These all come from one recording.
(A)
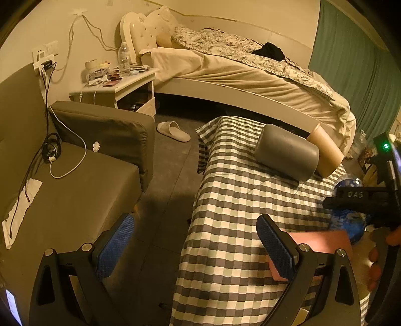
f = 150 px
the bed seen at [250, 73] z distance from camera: 32.7 inches
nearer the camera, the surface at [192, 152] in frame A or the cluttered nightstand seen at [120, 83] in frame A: the cluttered nightstand seen at [120, 83] in frame A
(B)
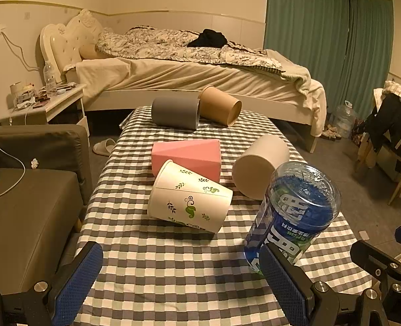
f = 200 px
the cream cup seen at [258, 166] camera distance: 10.3 inches
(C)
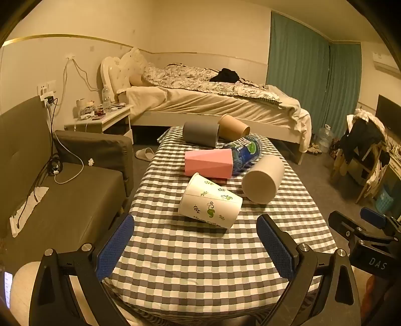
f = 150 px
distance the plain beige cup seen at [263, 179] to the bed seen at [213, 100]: 44.7 inches
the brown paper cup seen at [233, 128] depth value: 17.6 inches
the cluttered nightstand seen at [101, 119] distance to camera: 31.2 inches
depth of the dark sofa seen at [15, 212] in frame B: 16.3 inches
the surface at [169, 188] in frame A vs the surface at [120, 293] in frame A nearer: the surface at [120, 293] in frame A
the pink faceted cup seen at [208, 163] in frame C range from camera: 11.8 inches
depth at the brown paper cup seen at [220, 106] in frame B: 18.0 inches
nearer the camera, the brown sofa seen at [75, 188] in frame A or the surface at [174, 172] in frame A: the brown sofa seen at [75, 188] in frame A
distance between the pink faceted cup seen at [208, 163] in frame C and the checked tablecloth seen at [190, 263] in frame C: 7.3 inches
